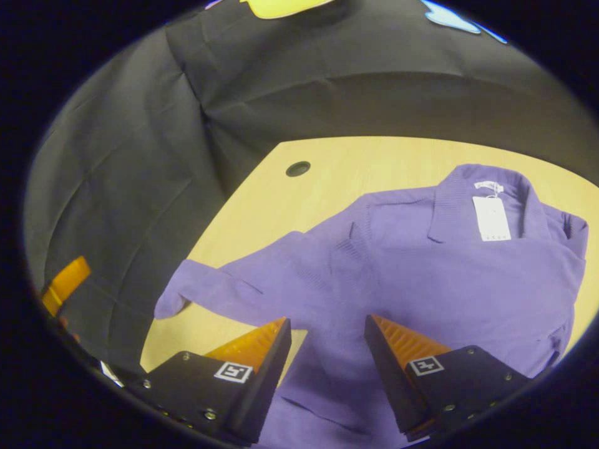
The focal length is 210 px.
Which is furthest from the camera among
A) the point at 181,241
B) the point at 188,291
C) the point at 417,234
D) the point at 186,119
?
the point at 181,241

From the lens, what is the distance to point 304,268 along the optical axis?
0.833ft

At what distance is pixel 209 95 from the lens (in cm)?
46.7

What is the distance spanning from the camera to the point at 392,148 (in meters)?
0.372

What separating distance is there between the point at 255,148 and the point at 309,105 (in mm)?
266

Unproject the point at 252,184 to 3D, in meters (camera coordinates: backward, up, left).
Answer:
(-0.469, 0.109, 0.116)

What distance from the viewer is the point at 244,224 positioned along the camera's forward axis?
0.376 metres

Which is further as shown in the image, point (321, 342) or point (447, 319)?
point (321, 342)

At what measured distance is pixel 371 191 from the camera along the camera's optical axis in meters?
0.307

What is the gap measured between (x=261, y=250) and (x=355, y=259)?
0.145 meters

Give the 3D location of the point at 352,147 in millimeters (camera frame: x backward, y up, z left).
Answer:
(-421, 204, -119)

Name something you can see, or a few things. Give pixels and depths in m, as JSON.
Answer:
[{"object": "purple garment", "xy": [434, 261], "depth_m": 0.187}, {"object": "pale worktop", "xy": [321, 181], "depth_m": 0.376}]

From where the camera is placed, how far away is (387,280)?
0.202 metres

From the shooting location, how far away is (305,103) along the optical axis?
401mm

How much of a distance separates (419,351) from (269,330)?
9.8cm

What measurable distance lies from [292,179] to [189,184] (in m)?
0.582

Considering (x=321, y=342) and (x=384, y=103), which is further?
(x=384, y=103)

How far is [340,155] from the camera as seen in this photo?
1.360ft
